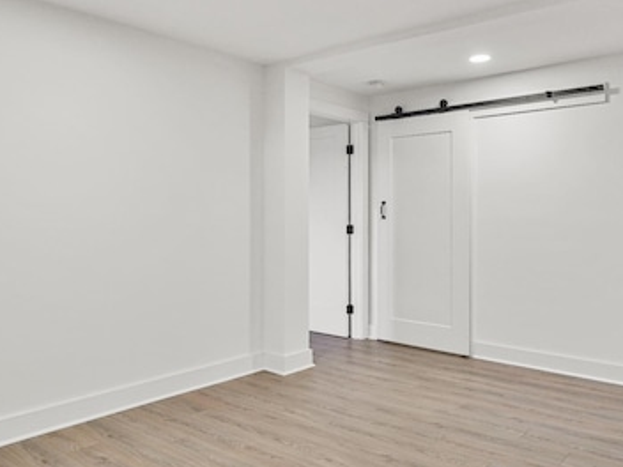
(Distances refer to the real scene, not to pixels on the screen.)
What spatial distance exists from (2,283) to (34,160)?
28.7 inches

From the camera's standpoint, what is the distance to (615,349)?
428cm

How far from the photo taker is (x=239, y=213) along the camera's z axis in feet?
15.3

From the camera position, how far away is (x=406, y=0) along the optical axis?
11.3ft

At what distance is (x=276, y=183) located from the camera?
15.6ft

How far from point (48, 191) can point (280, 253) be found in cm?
179

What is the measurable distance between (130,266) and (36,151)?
895mm

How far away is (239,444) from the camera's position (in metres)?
3.16

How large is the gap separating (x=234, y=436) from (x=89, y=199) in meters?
1.72

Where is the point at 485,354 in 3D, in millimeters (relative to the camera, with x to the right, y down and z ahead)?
(1559, 1084, 5029)

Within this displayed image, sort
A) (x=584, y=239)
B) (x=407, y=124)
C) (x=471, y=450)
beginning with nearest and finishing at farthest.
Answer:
1. (x=471, y=450)
2. (x=584, y=239)
3. (x=407, y=124)

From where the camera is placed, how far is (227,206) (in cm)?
456

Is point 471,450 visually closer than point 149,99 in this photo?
Yes

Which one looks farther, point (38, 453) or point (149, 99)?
point (149, 99)

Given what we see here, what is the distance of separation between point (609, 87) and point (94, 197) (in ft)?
12.3

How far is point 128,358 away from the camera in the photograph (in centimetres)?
388

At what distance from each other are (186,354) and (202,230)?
919 mm

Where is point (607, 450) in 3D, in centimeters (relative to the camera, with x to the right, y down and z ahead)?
(160, 117, 296)

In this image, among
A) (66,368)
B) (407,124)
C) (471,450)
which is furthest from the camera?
(407,124)

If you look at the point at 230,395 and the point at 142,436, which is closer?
the point at 142,436

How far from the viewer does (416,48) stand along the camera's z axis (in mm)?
4119

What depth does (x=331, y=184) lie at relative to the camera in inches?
246

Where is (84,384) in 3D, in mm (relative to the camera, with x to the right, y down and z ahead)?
(-1425, 957, 3653)
